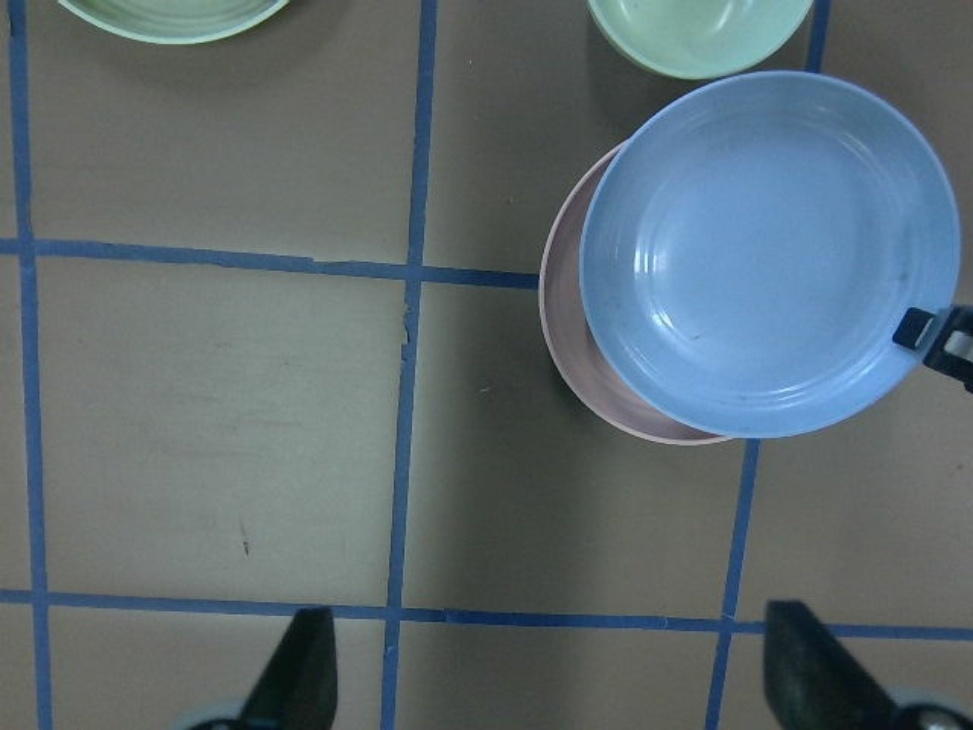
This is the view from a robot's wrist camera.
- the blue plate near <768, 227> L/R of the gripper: Right.
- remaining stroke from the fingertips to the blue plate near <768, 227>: 24.5 centimetres.
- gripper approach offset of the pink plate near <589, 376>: 30.6 centimetres.
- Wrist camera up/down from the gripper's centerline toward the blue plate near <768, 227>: Up.
